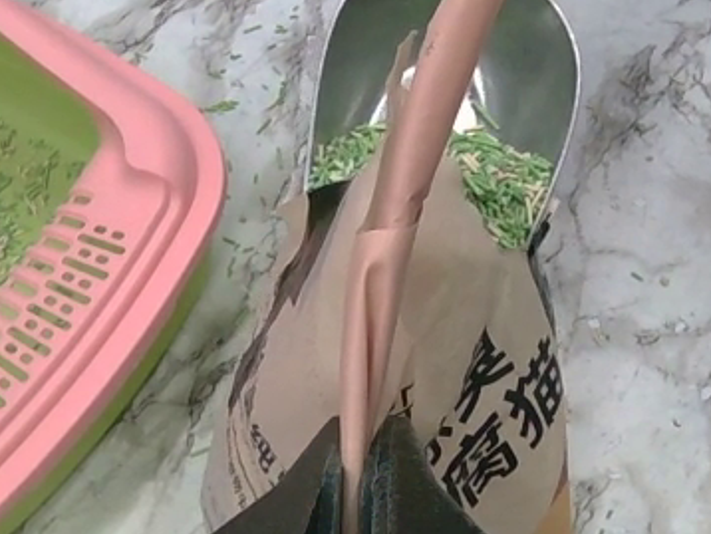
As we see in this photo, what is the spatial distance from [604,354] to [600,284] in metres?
0.041

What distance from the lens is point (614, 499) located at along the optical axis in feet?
1.195

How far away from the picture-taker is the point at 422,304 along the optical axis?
17.7 centimetres

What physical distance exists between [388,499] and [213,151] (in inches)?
11.89

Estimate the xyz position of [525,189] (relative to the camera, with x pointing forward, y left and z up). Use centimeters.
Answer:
(22.6, -4.9, 2.2)

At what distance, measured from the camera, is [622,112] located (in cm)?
47.3

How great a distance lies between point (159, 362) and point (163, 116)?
0.129m

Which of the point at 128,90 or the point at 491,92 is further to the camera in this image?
the point at 128,90

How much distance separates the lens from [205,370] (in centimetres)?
41.4

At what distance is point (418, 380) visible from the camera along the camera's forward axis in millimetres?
179

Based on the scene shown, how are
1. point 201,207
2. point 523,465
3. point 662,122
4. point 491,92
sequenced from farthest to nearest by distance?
point 662,122, point 201,207, point 491,92, point 523,465

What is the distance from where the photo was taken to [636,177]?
45.0 cm

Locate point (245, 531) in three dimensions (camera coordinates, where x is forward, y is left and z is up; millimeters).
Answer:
(88, 13, -30)

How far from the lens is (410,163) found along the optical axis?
12.4 centimetres

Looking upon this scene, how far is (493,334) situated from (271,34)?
374 mm

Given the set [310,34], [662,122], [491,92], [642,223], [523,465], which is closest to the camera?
[523,465]

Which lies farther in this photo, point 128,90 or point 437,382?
point 128,90

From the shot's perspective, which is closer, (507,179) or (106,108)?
(507,179)

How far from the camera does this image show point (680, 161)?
0.453m

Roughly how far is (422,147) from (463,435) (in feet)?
0.345

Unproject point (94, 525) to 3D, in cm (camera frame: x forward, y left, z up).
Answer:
(38.0, 12.8, -12.7)

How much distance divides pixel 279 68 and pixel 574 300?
0.239 m

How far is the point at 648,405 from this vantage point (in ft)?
1.263
